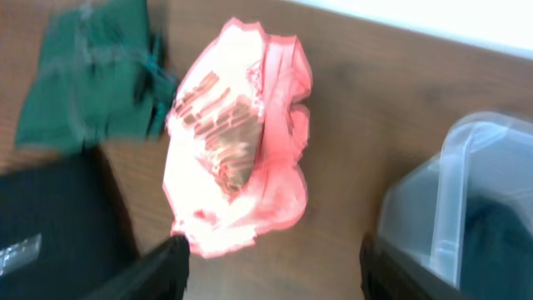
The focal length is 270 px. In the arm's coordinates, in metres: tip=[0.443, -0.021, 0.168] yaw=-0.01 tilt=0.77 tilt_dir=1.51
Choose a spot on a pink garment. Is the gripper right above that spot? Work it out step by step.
Pink garment: pixel (236, 190)
Spot straight below the gripper: (257, 241)
Gap right in the image ~ -0.020 m
Gap up in the image ~ 0.041 m
Image right, in the arm's axes = (cos(yaw), sin(yaw)) = (cos(-0.01), sin(-0.01)) = (1.000, -0.010)
Image up, in the arm's axes = (-sin(yaw), cos(yaw)) = (0.010, 1.000)
Move = gap right * image right + gap up * image up = -0.020 * (1.000, -0.010) + 0.041 * (0.010, 1.000) = (-0.020, 0.041) m
Target = tip + move = (0.443, -0.021) + (-0.020, 0.041) = (0.423, 0.020) m
Length of the move = sqrt((-0.020)**2 + 0.041**2) = 0.046 m
Lined up (within 0.02 m)? 0.046 >= 0.02, so no
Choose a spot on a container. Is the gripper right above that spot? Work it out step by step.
Container: pixel (481, 165)
Spot straight below the gripper: (257, 241)
Gap right in the image ~ 0.162 m
Gap up in the image ~ 0.054 m
Image right, in the arm's axes = (cos(yaw), sin(yaw)) = (cos(-0.01), sin(-0.01)) = (1.000, -0.010)
Image up, in the arm's axes = (-sin(yaw), cos(yaw)) = (0.010, 1.000)
Move = gap right * image right + gap up * image up = 0.162 * (1.000, -0.010) + 0.054 * (0.010, 1.000) = (0.163, 0.052) m
Target = tip + move = (0.443, -0.021) + (0.163, 0.052) = (0.606, 0.031) m
Length of the move = sqrt(0.163**2 + 0.052**2) = 0.171 m
Lined up (within 0.02 m)? 0.171 >= 0.02, so no
